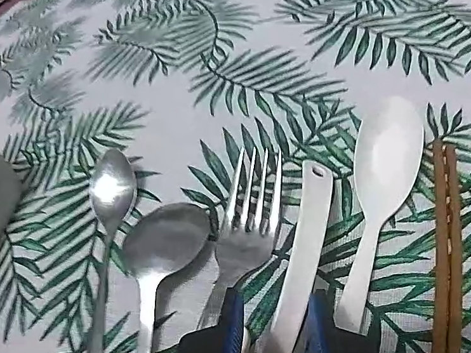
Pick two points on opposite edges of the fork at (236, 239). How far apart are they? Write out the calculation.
True size: about 2.7 cm
Edges: (217, 235), (273, 249)
Apparent size = sqrt((273 - 217)^2 + (249 - 235)^2) = 58 px
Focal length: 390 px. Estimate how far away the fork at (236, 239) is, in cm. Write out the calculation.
Distance from the camera = focal length * true size / apparent size = 390 * 2.7 / 58 = 18.2 cm
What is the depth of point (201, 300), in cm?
16.1
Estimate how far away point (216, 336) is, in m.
0.093
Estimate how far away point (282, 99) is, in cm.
23.4
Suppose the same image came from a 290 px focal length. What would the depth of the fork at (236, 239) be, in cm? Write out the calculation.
Distance from the camera = focal length * true size / apparent size = 290 * 2.7 / 58 = 13.5 cm
